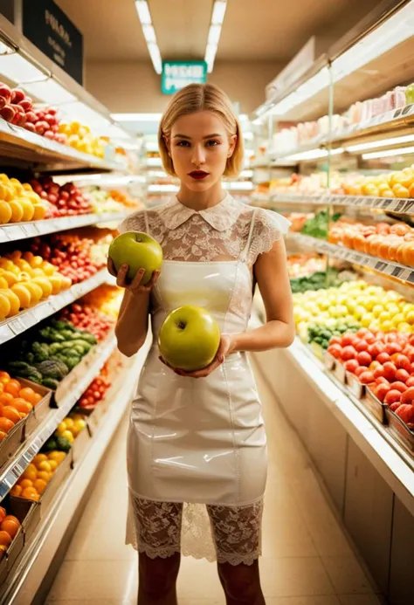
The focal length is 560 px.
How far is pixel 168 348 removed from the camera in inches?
58.7

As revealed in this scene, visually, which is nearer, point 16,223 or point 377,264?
point 16,223

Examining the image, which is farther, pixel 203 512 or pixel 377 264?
pixel 377 264

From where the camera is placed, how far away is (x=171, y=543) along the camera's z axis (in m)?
1.74

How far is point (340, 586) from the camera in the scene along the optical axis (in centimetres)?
248

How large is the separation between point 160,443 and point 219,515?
0.95ft

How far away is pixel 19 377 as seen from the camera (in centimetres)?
277

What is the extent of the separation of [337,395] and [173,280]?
1655 mm

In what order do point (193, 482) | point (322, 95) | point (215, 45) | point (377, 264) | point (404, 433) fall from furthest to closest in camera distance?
point (215, 45) > point (322, 95) > point (377, 264) > point (404, 433) > point (193, 482)

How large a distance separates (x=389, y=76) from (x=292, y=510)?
2.77 metres

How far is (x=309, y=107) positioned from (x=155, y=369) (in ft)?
14.9

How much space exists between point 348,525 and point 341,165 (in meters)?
2.86

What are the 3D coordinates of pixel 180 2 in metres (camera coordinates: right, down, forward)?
(-0.31, -3.54, 6.63)

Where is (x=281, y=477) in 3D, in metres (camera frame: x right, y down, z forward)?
(0.47, 1.11, 3.57)

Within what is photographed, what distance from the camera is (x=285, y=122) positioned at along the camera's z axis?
256 inches

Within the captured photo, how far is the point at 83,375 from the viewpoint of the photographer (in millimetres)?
3371

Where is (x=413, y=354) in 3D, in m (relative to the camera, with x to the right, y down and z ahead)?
(1.04, 0.26, 2.83)

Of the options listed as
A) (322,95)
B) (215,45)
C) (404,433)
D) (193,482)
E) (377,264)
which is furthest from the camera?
(215,45)

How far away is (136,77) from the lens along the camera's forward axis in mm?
9508

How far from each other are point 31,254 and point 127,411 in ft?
6.18

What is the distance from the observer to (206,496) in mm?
1685

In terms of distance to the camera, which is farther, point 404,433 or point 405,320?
point 405,320

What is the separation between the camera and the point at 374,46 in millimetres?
3486
